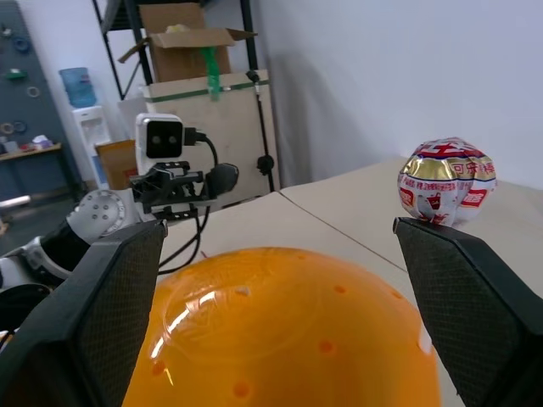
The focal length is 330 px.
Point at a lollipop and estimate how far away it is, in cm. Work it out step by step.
Location: (447, 178)
Endpoints: (421, 219), (470, 145)
Apparent size = sqrt((470 - 421)^2 + (219 - 145)^2) = 89 px
Actual size ≈ 2.4 cm
Depth = focal length * actual size / apparent size = 330 * 2.4 / 89 = 8.9 cm
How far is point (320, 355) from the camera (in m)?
0.112
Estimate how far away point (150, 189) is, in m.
0.306
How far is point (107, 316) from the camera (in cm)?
6.2
